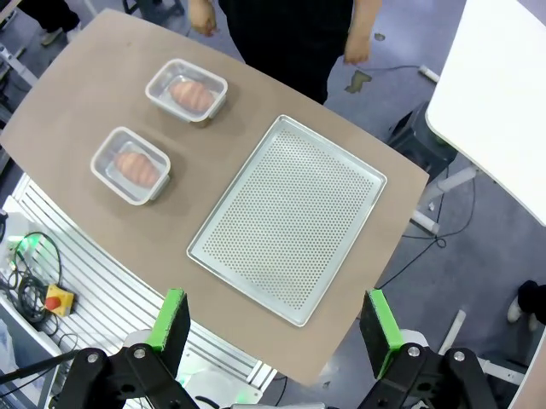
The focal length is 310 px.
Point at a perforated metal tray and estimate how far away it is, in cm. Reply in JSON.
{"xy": [286, 217], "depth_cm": 69.3}
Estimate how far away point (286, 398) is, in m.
1.43
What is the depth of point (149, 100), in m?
0.74
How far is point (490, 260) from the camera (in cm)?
158.3
